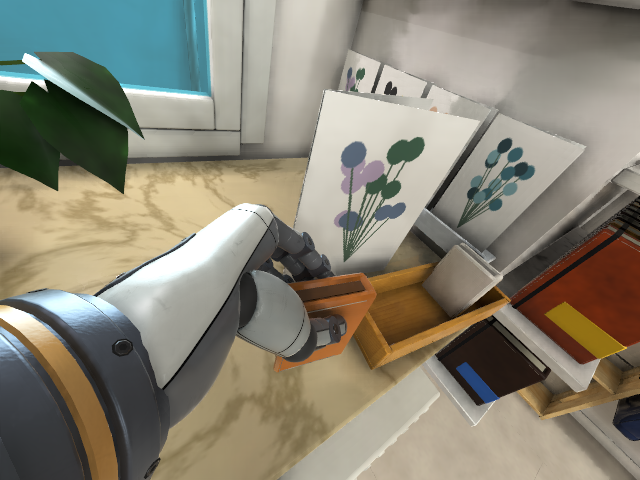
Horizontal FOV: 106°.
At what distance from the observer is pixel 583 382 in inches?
15.68

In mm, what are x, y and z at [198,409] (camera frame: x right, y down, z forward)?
(-118, 164, 235)

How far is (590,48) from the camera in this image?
29.2 centimetres

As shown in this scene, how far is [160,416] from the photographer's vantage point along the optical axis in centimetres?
6.0

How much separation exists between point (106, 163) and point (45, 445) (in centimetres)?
23.8

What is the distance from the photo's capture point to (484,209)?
0.366 metres

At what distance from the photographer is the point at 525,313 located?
1.553ft

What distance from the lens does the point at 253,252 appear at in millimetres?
108

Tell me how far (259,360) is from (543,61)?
53.1 cm

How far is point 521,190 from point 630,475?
2135 mm

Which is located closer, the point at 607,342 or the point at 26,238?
the point at 26,238

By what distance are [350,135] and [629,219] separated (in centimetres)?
55.8

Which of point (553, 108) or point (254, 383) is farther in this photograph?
point (553, 108)

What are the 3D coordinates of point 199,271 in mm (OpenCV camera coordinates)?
(-40, 10, 80)

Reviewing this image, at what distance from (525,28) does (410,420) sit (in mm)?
639

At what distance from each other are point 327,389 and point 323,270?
17.0 cm

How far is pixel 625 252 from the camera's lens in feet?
1.162

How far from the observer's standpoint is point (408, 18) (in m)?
0.461

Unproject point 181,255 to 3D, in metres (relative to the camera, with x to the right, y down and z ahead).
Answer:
(-0.049, 0.005, 0.086)

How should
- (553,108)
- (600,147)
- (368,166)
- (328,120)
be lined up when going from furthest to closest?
(553,108) → (600,147) → (368,166) → (328,120)

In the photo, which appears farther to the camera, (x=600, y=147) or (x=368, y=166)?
(x=600, y=147)

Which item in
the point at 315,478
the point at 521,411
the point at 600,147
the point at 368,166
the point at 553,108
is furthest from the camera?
the point at 521,411

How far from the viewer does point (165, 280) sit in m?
0.072
